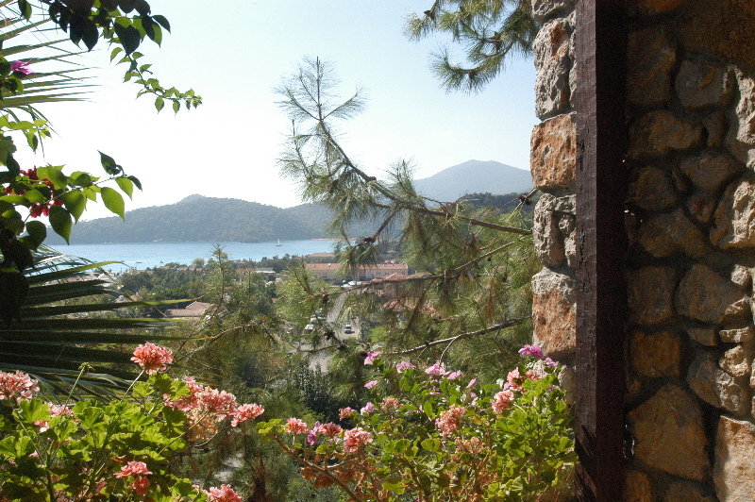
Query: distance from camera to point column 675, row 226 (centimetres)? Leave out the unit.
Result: 235.8
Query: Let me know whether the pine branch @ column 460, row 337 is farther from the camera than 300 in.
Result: No.
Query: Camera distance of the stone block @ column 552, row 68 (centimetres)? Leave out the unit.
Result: 259.7
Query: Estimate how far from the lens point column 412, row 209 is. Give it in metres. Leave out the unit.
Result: 4.464
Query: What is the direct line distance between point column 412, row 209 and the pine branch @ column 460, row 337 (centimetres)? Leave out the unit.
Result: 78.7
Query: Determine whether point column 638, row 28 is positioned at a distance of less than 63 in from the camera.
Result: No.
